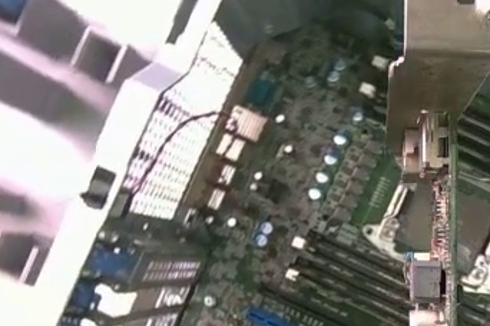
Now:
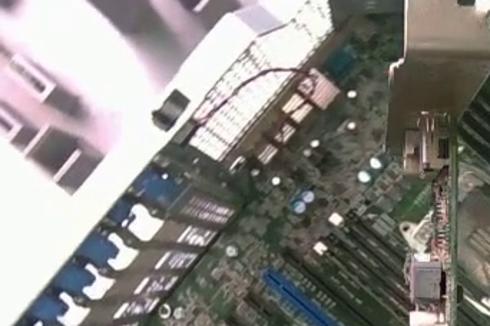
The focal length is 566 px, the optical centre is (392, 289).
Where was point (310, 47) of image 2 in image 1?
[226, 85]
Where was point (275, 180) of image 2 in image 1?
[231, 222]
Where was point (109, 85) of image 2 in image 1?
[49, 175]
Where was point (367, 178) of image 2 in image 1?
[318, 194]
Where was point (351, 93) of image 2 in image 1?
[280, 118]
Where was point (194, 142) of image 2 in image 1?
[136, 209]
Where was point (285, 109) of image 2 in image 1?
[219, 151]
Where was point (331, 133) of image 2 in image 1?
[272, 161]
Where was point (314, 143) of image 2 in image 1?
[258, 175]
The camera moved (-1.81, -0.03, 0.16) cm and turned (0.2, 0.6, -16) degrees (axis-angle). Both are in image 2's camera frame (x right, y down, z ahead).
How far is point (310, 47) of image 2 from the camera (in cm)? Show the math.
In image 1: (226, 85)
Lens distortion: small
Without the rotation = (226, 85) rotated by (-0.2, -0.6, 16) degrees = (282, 48)
Disparity in x = 282 − 310 = -28 px
Pixels from centre = 282 − 392 = -110 px
Depth = (focal length × move right − pixels from centre × move ahead) ÷ disparity = (566 × (-1.81) − (-110) × 0.16) ÷ (-28) = (-1024.46 − (-17.6)) ÷ (-28) = -1006.86 ÷ (-28) = 36.0 cm
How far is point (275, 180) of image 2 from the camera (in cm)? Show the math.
In image 1: (231, 222)
Lens distortion: small
Without the rotation = (231, 222) rotated by (-0.2, -0.6, 16) degrees = (249, 181)
Disparity in x = 249 − 275 = -26 px
Pixels from centre = 249 − 392 = -143 px
Depth = (focal length × move right − pixels from centre × move ahead) ÷ disparity = (566 × (-1.81) − (-143) × 0.16) ÷ (-26) = (-1024.46 − (-22.88)) ÷ (-26) = -1001.58 ÷ (-26) = 38.5 cm
